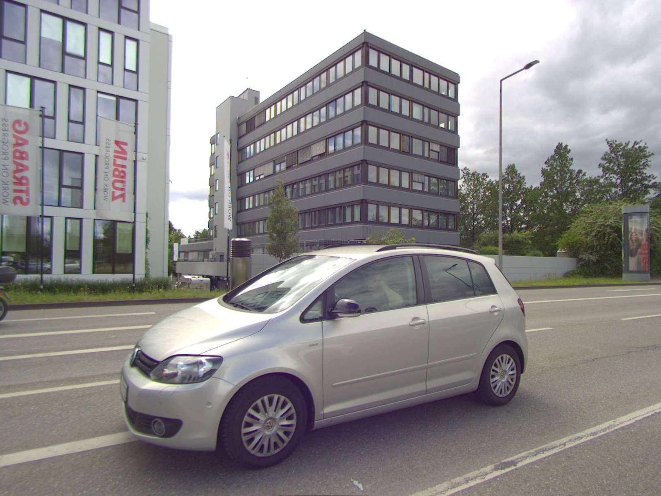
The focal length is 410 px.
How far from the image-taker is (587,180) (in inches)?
1963

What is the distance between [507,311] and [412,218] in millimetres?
38358

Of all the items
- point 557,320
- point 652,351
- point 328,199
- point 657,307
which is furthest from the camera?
point 328,199

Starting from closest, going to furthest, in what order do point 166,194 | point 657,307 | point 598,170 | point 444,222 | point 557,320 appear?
point 557,320, point 657,307, point 166,194, point 444,222, point 598,170

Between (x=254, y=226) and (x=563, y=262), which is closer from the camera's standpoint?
(x=563, y=262)

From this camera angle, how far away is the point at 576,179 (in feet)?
176

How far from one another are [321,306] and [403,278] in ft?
2.97

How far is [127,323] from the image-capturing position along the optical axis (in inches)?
306

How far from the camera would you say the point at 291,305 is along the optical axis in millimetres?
3077

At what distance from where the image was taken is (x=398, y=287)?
152 inches

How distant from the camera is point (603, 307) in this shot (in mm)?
12121

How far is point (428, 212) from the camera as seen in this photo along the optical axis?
4139 centimetres

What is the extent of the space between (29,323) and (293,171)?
3790 cm

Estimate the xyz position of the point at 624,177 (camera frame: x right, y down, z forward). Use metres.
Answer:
(33.79, -7.73, 47.37)

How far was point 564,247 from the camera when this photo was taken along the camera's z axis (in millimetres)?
32028

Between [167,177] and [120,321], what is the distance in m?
25.4

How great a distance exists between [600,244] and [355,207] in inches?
764

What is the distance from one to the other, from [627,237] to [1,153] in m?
34.2

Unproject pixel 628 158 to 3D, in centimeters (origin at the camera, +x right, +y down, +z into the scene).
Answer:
(3426, -985, 4735)

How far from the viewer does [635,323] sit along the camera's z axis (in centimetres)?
954

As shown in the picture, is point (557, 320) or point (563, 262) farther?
point (563, 262)

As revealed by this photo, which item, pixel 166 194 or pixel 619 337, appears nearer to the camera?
pixel 619 337

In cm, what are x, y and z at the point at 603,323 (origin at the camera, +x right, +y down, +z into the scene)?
(608, 163, 915)
